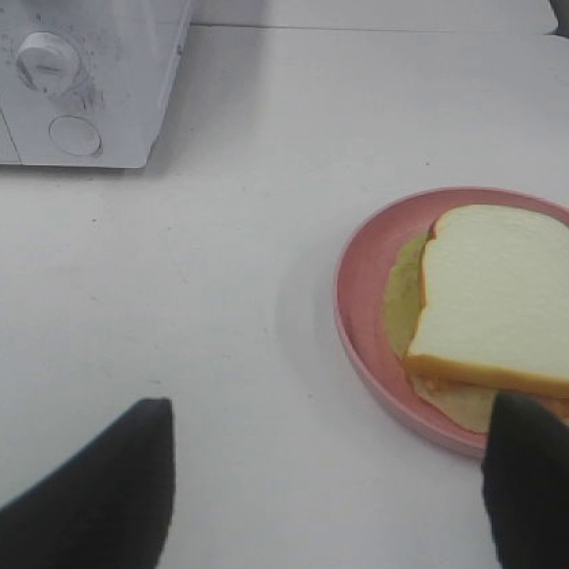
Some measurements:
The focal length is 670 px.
- viewer distance to the sandwich near <507, 297>: 398 mm
- the sandwich near <507, 297> side relative to gripper (left/right): Right
- the round pink plate near <358, 325> left-right offset relative to the gripper: Right by 23 mm
- sensor-to-round pink plate near <358, 325> distance: 429 mm
